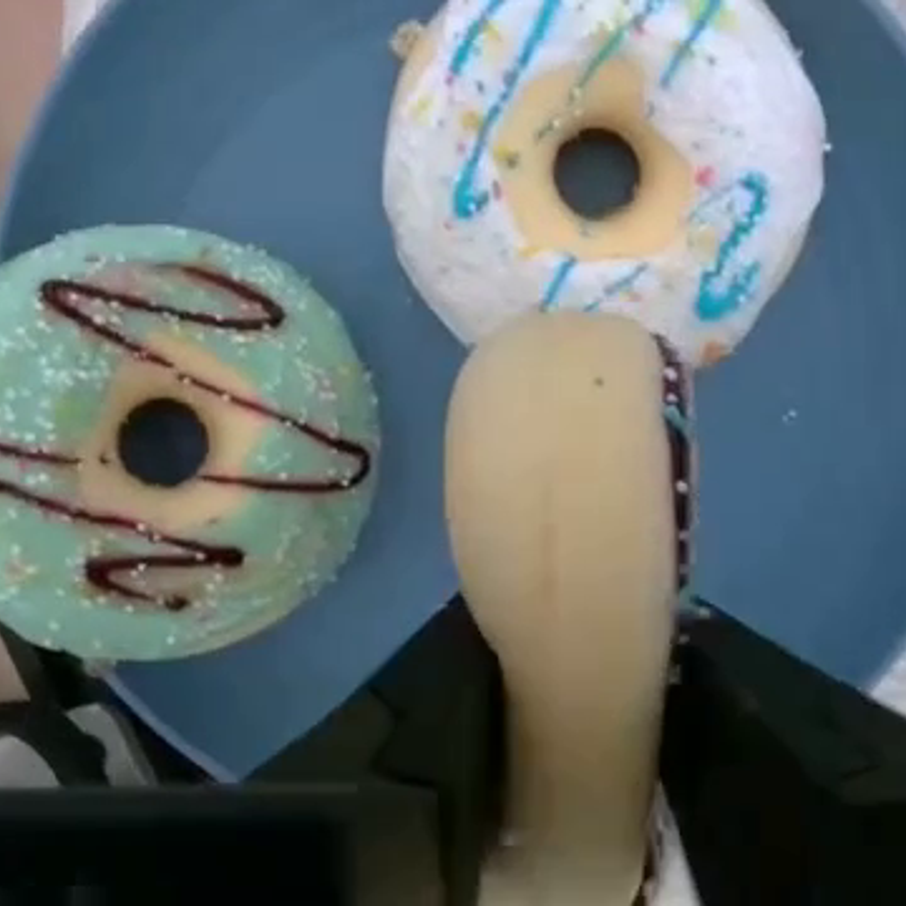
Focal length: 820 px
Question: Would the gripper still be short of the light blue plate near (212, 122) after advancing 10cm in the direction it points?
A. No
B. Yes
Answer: A. No

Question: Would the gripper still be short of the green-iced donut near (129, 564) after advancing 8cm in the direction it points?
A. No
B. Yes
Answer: A. No

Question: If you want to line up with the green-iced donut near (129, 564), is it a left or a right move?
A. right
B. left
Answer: B. left

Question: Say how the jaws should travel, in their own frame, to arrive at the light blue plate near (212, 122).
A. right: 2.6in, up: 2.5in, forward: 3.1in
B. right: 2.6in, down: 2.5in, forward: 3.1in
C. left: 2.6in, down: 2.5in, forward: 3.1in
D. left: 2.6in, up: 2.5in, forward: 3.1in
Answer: D. left: 2.6in, up: 2.5in, forward: 3.1in

